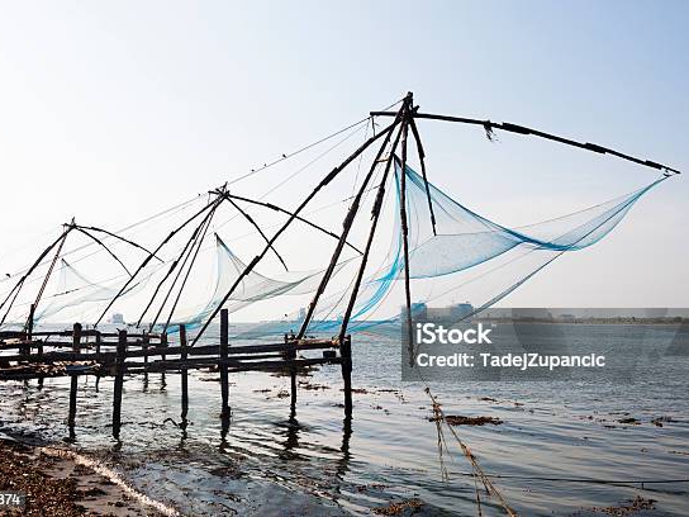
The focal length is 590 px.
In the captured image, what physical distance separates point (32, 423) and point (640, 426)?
54.9ft

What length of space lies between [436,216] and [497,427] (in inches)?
305

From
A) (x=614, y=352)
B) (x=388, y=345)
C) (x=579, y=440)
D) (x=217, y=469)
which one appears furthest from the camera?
(x=388, y=345)

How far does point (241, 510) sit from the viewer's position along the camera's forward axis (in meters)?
8.33

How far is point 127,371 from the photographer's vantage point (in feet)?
49.5

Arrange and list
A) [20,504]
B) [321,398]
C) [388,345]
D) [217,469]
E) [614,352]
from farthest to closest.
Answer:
1. [388,345]
2. [614,352]
3. [321,398]
4. [217,469]
5. [20,504]

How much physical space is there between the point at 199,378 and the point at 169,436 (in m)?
17.8

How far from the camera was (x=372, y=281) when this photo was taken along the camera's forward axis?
1236 cm

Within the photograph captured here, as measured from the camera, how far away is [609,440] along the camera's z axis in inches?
595

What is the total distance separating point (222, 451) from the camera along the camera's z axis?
12229 mm

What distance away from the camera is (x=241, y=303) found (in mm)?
17391

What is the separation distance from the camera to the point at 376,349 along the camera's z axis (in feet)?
234

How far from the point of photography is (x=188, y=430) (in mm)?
14754

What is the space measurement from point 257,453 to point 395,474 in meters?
3.09

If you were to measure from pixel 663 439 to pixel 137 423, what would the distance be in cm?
1377

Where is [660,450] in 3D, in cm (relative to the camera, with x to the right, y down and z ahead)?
(747, 454, 1413)

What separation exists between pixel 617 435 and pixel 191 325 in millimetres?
13128

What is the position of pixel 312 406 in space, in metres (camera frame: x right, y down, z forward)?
(-1.11, 5.05, 20.17)

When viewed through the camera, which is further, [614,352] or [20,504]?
[614,352]

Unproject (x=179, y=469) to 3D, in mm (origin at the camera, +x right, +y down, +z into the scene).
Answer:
(-2945, 3757, 10454)

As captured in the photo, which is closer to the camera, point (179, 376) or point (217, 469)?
point (217, 469)

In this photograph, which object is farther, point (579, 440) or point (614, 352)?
point (614, 352)

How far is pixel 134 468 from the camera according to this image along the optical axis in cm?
1027
